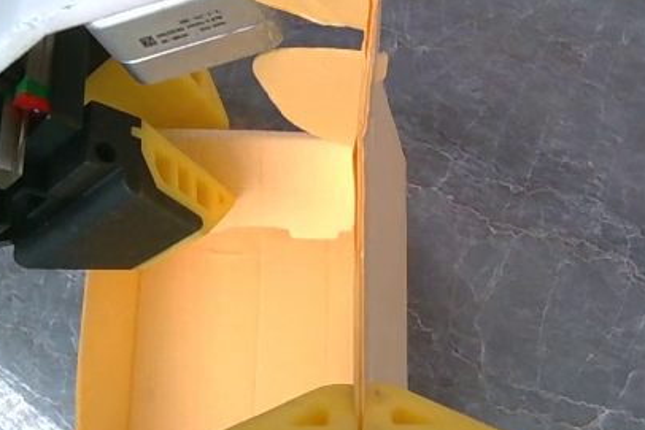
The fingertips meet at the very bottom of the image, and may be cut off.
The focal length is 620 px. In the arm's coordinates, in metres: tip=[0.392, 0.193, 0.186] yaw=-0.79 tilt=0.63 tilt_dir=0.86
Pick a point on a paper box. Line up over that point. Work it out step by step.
Paper box: at (278, 307)
Where the gripper would land: (387, 335)
Error right in the image ≈ -0.045 m
Error up in the image ≈ 0.012 m
Image right, in the arm's axes = (cos(yaw), sin(yaw)) = (cos(-0.79), sin(-0.79)) = (0.704, -0.710)
Image up, in the arm's axes = (-sin(yaw), cos(yaw)) = (0.710, 0.704)
Move = error right · image right + error up · image up = -0.045 · (0.704, -0.710) + 0.012 · (0.710, 0.704) = (-0.023, 0.040) m
Goal = tip + move = (0.392, 0.193) + (-0.023, 0.040) = (0.369, 0.233) m
Distance to move = √((-0.023)² + 0.040²) = 0.046 m
Lined up already (within 0.02 m)? 0.046 ≥ 0.02, so no
